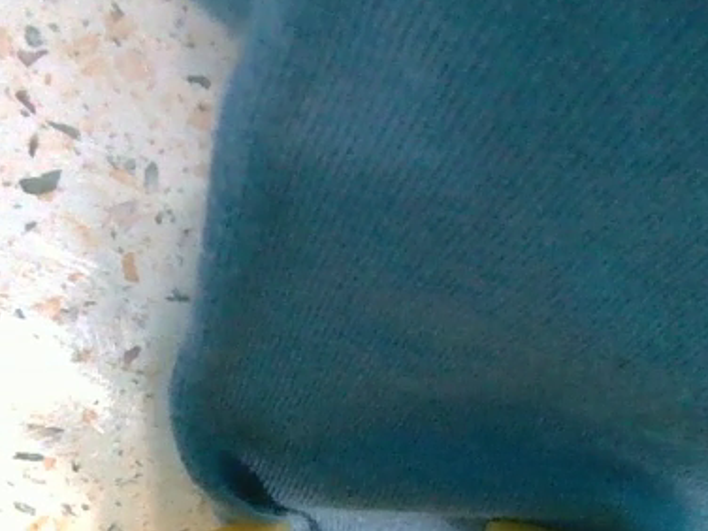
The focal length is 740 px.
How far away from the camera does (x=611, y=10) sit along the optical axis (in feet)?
0.231

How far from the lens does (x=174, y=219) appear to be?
82mm

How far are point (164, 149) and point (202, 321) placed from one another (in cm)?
1.9

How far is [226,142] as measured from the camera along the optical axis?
7.6 centimetres

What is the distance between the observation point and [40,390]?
0.087 m

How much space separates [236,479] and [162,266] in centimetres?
2.6

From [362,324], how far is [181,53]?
0.034 metres

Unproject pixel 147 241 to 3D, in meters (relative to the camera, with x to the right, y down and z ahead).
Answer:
(-0.023, -0.003, 0.083)

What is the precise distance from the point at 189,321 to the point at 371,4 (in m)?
0.040

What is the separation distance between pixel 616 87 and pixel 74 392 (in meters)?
0.070

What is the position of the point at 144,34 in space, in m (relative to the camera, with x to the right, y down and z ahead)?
(-0.022, -0.024, 0.077)

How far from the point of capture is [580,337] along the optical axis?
0.080 meters

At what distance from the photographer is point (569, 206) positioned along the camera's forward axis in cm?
7.6

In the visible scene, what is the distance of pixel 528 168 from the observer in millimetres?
75

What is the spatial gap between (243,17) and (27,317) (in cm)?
4.2

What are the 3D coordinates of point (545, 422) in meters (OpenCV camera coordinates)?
(0.022, 0.018, 0.085)

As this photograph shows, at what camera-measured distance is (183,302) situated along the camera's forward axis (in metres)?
0.085

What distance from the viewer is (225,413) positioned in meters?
0.083
